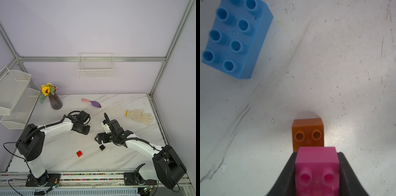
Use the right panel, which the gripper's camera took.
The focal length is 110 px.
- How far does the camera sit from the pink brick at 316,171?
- ~77 millimeters
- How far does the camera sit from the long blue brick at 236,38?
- ~101 millimeters
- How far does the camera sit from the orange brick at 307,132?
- ~107 millimeters
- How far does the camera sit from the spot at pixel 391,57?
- ~107 millimeters
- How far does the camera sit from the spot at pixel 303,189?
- ~78 millimeters
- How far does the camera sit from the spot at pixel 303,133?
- ~104 millimeters
